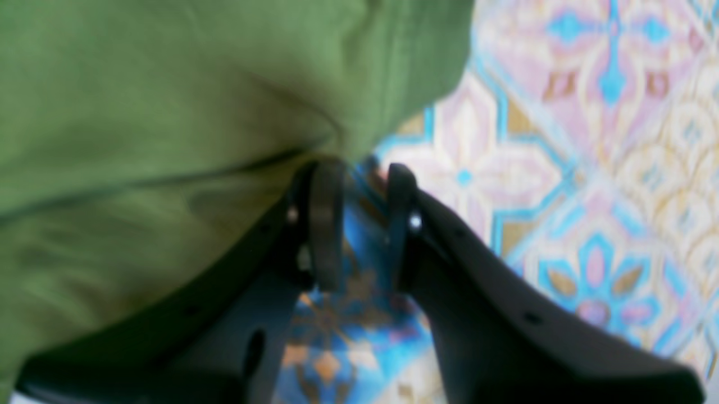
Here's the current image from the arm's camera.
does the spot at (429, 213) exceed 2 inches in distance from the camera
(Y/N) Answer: Y.
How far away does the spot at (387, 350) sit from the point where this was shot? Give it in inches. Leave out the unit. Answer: 5.6
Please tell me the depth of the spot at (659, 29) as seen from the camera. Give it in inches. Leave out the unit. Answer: 5.1
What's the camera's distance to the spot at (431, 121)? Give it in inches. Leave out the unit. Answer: 5.1
